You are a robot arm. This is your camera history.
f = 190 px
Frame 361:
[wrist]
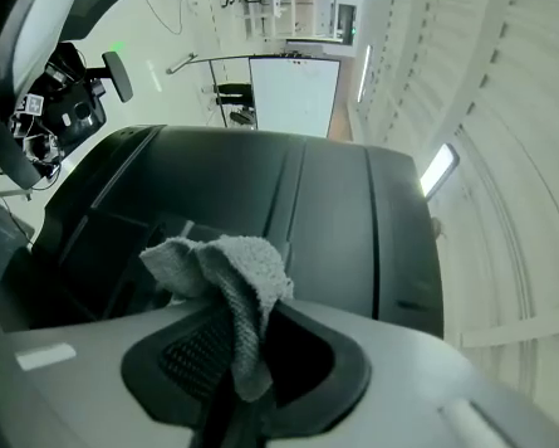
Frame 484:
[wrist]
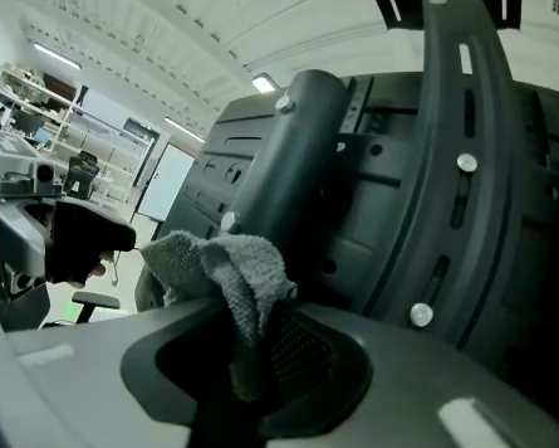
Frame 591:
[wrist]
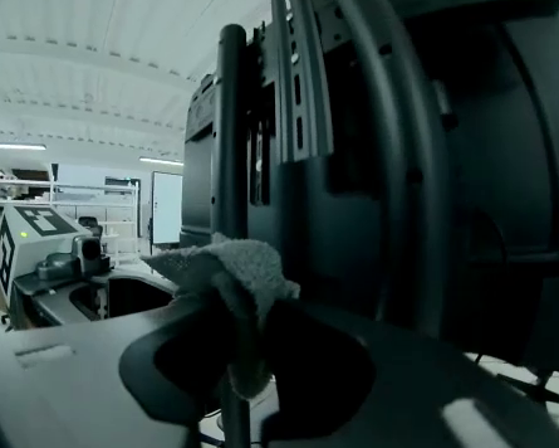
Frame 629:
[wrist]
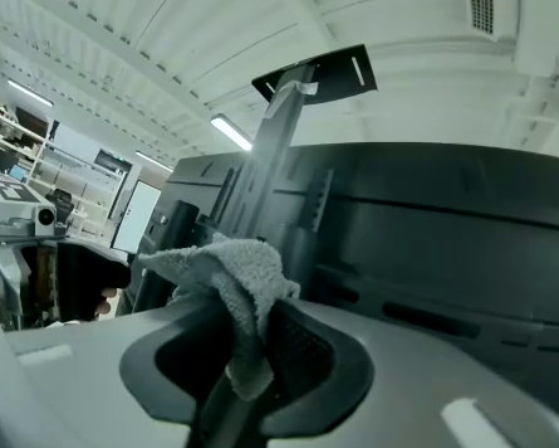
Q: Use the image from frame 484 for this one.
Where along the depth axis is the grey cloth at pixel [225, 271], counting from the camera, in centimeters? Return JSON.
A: {"result_cm": 9.3}
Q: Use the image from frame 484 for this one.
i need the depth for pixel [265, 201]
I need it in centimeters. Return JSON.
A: {"result_cm": 11.5}
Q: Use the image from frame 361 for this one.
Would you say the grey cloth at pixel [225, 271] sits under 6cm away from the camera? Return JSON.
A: {"result": false}
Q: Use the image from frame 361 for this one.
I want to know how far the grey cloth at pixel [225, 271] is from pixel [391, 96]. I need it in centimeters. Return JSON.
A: {"result_cm": 362.3}
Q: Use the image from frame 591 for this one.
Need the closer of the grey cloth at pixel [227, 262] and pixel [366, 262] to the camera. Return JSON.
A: {"result": "grey cloth at pixel [227, 262]"}
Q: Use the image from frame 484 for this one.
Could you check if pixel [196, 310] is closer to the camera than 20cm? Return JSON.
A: {"result": true}
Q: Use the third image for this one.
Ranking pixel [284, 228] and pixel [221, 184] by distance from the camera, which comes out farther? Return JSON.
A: {"result": "pixel [284, 228]"}
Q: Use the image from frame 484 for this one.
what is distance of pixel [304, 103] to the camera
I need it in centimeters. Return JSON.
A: {"result_cm": 11.4}
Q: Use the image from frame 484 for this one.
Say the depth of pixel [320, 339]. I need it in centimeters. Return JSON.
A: {"result_cm": 7.0}
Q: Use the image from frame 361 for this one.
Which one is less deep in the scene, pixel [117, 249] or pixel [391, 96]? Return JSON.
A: {"result": "pixel [117, 249]"}
